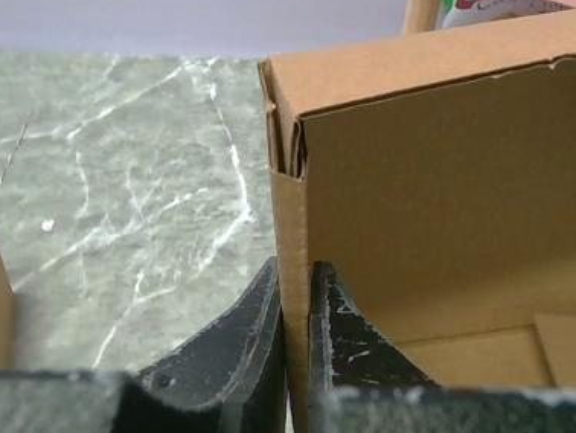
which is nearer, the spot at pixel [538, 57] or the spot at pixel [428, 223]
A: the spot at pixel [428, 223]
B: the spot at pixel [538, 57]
B
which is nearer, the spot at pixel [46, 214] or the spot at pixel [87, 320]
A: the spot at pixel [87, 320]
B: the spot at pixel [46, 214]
A
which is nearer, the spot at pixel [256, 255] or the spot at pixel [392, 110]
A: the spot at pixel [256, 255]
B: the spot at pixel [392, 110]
B
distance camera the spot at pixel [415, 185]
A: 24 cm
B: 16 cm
B
